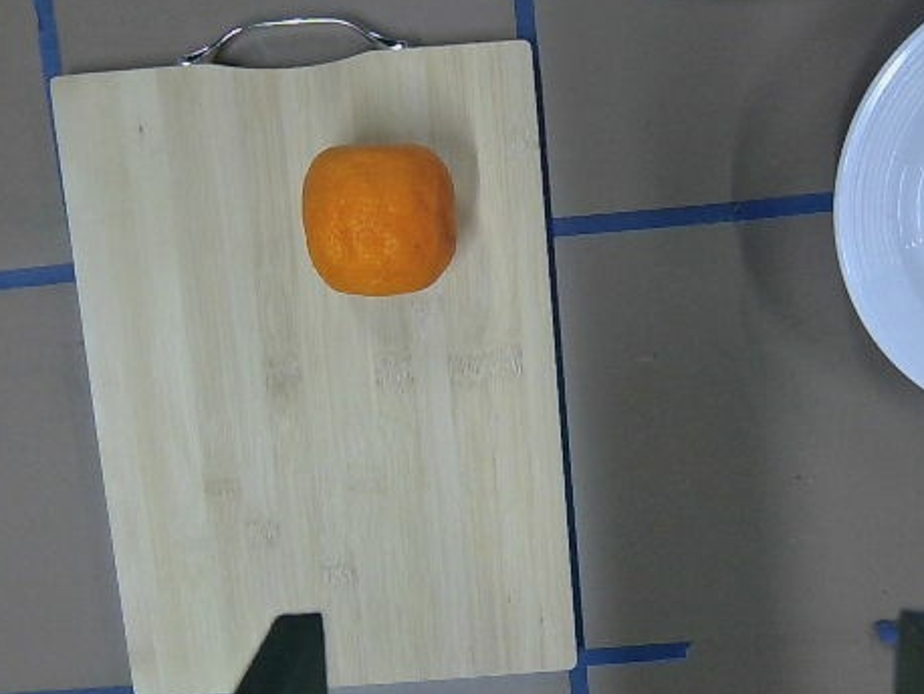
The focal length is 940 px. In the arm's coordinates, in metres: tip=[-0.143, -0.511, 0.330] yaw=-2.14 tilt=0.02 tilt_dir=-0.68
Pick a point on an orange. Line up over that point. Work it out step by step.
Orange: at (378, 206)
Going straight down, the gripper lands at: (557, 355)
Error right in the picture ≈ -0.078 m
Error up in the picture ≈ 0.077 m
Picture right, in the arm's axes = (cos(yaw), sin(yaw)) = (cos(-2.14), sin(-2.14)) = (-0.539, -0.842)
Picture up, in the arm's axes = (-sin(yaw), cos(yaw)) = (0.842, -0.539)
Move = error right × picture right + error up × picture up = -0.078 × (-0.539, -0.842) + 0.077 × (0.842, -0.539) = (0.107, 0.024) m
New position = tip + move = (-0.143, -0.511) + (0.107, 0.024) = (-0.036, -0.487) m
Length of the move = √(0.107² + 0.024²) = 0.110 m
Lined up to begin with (within 0.02 m)? 0.110 ≥ 0.02, so no
